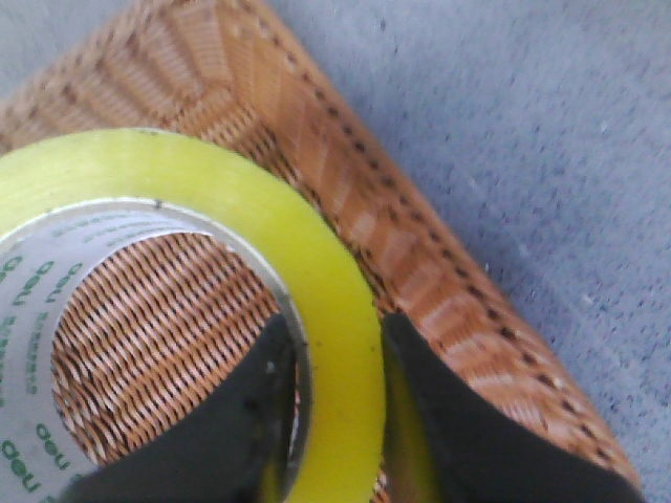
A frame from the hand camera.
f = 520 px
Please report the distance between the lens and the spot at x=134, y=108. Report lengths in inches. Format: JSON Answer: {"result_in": 12.1}
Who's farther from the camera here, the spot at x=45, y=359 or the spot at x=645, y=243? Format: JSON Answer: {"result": "spot at x=645, y=243"}
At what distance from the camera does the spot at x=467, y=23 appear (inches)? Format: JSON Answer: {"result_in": 12.4}
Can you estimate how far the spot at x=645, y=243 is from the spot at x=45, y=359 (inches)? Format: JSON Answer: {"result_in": 11.2}
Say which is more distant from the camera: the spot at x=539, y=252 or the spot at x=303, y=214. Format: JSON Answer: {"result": "spot at x=539, y=252"}
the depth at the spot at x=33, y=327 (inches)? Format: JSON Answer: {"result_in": 5.4}
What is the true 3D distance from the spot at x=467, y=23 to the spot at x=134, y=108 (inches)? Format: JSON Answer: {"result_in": 8.1}
